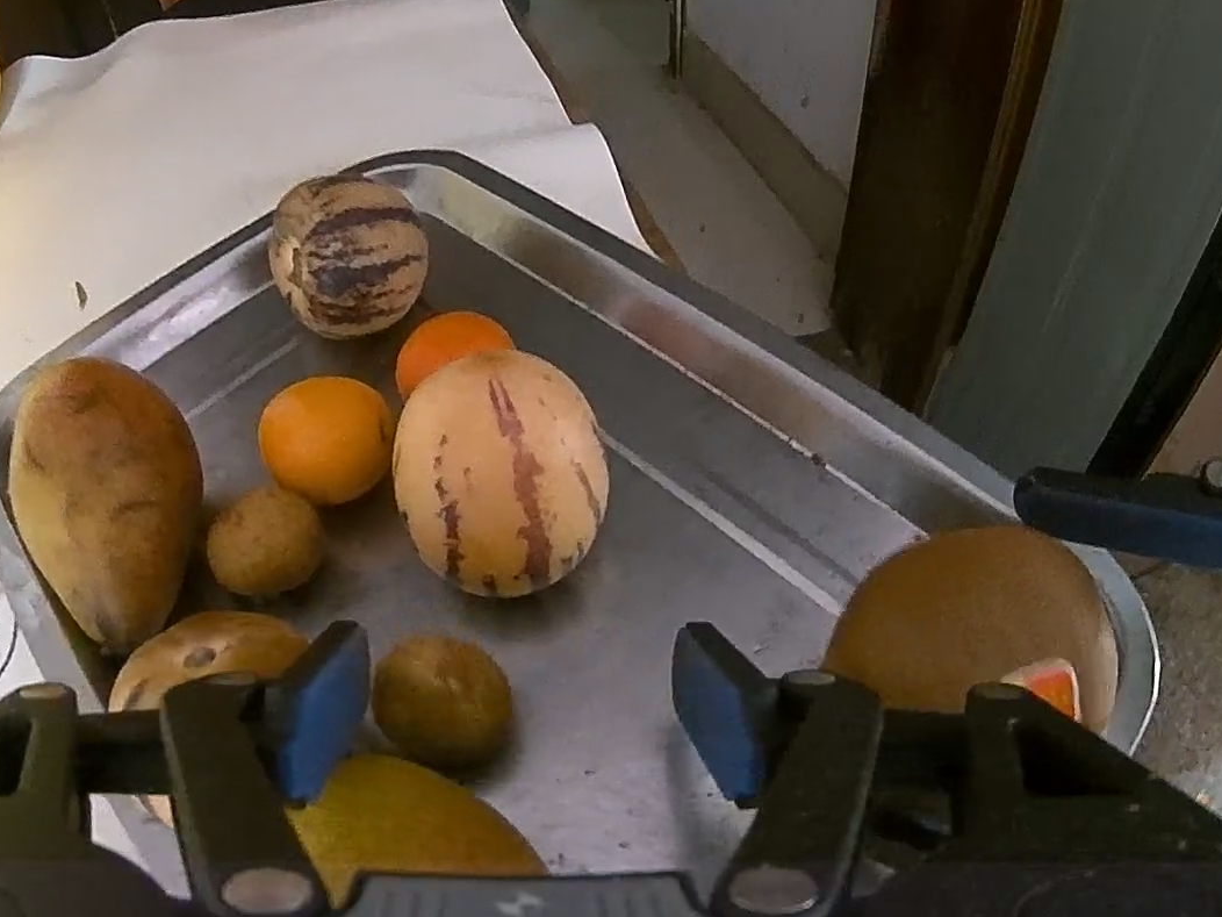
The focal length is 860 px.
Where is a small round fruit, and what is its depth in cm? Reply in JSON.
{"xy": [328, 430], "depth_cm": 20.7}
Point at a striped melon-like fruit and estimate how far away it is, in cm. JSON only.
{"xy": [347, 246], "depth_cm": 23.3}
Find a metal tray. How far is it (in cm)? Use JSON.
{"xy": [760, 478], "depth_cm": 21.6}
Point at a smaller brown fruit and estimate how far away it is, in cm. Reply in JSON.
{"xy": [438, 693], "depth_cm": 16.4}
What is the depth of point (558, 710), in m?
0.183
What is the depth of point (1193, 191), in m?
0.480
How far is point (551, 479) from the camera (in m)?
0.176
